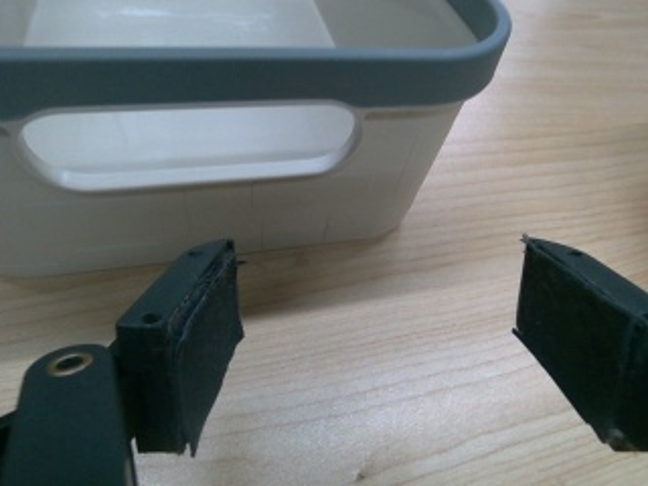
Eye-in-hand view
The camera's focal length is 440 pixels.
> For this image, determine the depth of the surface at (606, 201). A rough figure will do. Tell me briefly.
Around 234 millimeters.
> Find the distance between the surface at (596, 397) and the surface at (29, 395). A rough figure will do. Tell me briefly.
roughly 89 millimeters
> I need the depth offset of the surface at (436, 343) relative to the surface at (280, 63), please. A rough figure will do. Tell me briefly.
Roughly 62 millimeters farther from the camera.
